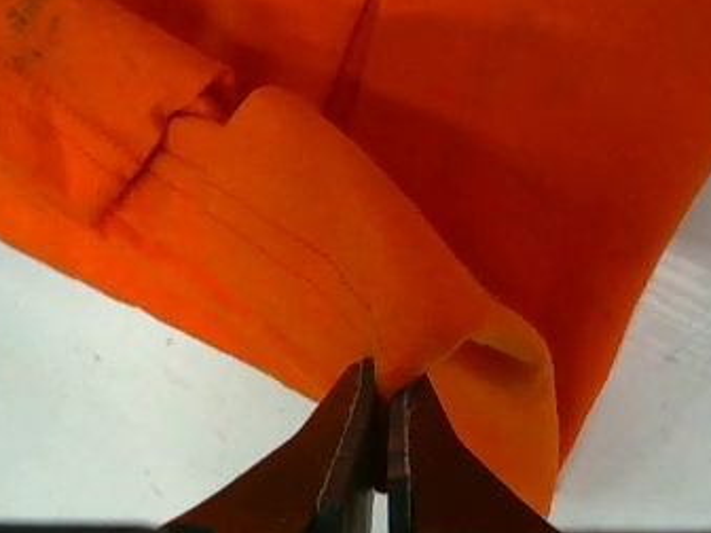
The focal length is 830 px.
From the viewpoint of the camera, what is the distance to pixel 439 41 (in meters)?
0.206

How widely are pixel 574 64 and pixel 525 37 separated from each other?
13mm

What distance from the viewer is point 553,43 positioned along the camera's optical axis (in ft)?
0.635

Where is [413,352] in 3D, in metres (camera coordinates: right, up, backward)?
(0.010, -0.014, -0.136)

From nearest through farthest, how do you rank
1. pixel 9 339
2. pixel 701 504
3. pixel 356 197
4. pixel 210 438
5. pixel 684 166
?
pixel 356 197, pixel 684 166, pixel 701 504, pixel 210 438, pixel 9 339

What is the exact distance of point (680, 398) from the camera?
0.214 meters

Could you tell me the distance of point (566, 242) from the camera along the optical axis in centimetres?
20.6

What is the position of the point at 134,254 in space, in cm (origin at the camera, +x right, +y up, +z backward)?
(-5.8, 0.3, -22.4)

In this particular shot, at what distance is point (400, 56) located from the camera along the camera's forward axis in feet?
0.694

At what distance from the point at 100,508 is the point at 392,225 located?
0.246 metres

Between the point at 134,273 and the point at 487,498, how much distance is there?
0.542 feet

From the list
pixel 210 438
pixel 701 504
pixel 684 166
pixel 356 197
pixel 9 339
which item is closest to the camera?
pixel 356 197

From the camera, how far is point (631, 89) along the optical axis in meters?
0.189

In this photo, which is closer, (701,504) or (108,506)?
(701,504)

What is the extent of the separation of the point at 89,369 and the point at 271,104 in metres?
0.173

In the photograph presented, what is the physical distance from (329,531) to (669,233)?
0.148 meters

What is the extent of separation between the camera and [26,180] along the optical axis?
0.215 meters

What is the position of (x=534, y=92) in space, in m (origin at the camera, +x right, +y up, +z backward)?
(0.043, 0.042, -0.199)

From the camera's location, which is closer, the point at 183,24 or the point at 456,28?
the point at 456,28

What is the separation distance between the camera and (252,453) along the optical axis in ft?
0.970

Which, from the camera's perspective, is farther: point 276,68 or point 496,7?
point 276,68

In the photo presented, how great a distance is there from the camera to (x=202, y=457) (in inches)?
12.11

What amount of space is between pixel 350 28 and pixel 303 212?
0.219ft
